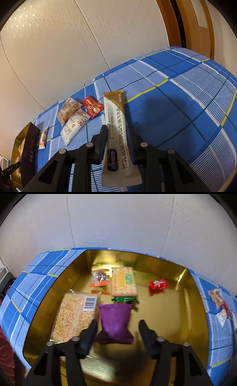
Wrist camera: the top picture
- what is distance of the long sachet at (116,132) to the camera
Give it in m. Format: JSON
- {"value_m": 0.114}
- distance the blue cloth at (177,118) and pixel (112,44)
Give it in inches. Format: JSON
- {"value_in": 13.2}
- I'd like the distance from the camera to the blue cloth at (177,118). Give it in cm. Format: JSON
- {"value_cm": 11.9}
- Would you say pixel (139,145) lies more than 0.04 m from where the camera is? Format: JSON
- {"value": true}
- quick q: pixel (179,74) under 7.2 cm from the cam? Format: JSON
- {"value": false}
